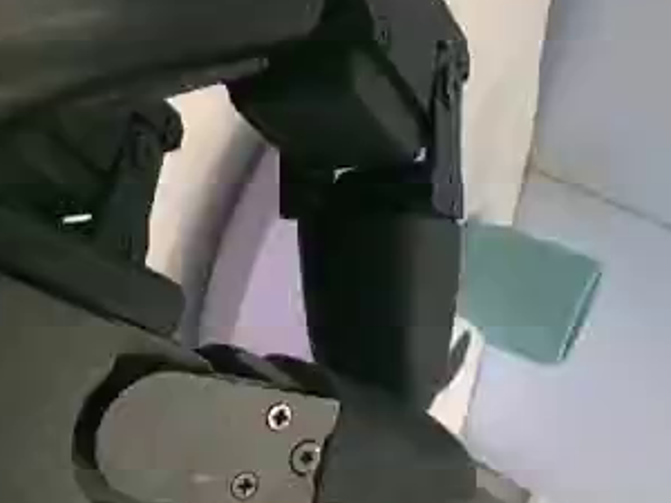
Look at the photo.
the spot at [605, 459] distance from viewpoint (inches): 36
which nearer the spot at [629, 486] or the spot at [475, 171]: spot at [475, 171]
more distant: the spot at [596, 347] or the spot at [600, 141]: spot at [596, 347]
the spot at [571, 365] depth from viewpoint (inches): 34
